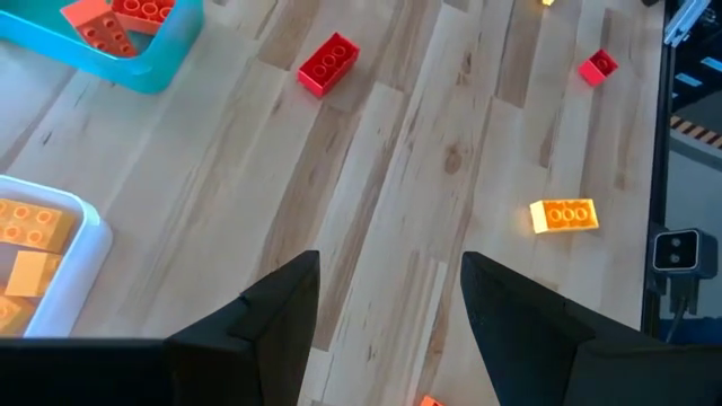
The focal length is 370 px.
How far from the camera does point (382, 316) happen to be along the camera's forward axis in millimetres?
341

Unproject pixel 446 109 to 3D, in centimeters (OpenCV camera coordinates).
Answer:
(9.4, -10.9, 41.2)

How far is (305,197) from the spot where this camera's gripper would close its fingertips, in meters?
0.255

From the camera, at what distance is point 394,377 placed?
0.329 metres

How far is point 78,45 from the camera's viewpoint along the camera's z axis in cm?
28.8

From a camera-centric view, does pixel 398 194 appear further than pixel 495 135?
No

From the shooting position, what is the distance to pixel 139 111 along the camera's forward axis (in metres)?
0.344

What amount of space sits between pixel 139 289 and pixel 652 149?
59.4 cm

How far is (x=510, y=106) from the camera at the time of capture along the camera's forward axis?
1.415ft

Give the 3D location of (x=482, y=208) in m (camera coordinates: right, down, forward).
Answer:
(0.127, 0.002, 0.390)

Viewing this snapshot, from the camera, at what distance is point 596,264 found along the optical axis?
40.0cm

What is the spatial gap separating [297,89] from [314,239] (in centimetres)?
16.0

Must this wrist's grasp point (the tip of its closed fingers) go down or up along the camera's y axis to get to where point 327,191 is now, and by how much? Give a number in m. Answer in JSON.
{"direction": "up", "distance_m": 0.034}

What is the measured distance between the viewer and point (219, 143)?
351mm

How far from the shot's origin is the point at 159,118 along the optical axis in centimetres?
34.6

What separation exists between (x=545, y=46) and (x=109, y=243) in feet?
1.746

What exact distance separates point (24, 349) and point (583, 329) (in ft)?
0.254

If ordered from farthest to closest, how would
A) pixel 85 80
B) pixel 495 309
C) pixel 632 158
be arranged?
pixel 632 158
pixel 85 80
pixel 495 309

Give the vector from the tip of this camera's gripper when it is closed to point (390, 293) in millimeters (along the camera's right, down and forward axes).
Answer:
(16, 64, 238)

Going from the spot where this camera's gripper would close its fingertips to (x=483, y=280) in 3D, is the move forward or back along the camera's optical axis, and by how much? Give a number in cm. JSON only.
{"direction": "back", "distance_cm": 1.8}

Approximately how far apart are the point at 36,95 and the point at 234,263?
236 millimetres

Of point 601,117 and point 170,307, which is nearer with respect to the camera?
point 170,307

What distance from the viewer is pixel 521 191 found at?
0.405 meters

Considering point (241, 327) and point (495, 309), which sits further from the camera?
point (495, 309)

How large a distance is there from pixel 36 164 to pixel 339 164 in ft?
0.871

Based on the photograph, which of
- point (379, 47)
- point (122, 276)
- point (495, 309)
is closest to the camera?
point (495, 309)

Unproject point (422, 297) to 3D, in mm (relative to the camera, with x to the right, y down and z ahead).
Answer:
(57, 87, 353)
